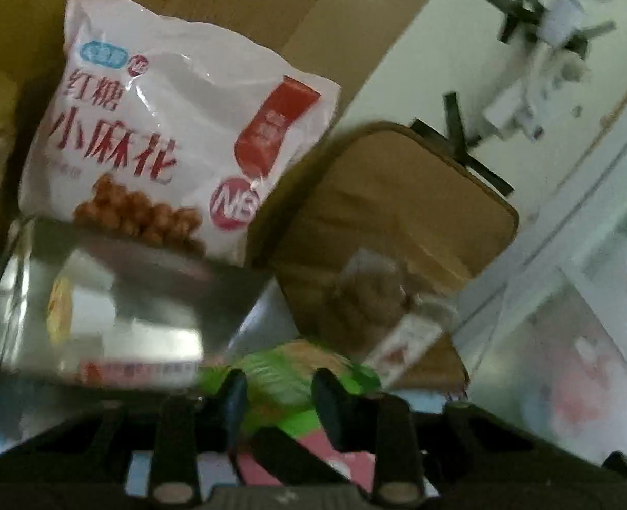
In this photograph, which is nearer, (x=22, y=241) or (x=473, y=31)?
(x=22, y=241)

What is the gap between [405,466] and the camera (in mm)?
64

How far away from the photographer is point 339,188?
0.38m

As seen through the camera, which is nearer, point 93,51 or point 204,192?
point 93,51

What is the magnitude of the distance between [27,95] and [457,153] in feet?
1.43

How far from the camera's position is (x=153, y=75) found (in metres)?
0.22

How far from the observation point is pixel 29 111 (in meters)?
0.23

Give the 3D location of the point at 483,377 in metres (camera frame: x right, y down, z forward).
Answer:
(0.296, 0.202, 0.589)

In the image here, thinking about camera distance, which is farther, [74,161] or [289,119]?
[289,119]

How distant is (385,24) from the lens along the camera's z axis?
0.29m

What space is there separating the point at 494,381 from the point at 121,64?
0.66 m

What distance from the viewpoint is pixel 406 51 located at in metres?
0.32

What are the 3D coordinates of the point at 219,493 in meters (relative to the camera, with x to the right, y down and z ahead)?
(-0.016, 0.041, 0.055)

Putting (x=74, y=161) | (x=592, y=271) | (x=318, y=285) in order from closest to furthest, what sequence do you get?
(x=74, y=161)
(x=318, y=285)
(x=592, y=271)

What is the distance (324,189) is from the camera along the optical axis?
0.38 metres

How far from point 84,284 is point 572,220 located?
63.4 centimetres

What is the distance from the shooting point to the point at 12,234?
0.23 metres

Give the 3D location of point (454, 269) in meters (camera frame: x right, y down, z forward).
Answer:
(0.121, 0.011, 0.313)

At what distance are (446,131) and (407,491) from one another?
0.40 m

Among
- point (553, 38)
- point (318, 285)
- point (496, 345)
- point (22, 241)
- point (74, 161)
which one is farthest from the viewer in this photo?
point (496, 345)

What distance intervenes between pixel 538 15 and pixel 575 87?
0.15 meters

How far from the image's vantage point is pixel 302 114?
0.31 metres

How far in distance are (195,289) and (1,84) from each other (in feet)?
0.65
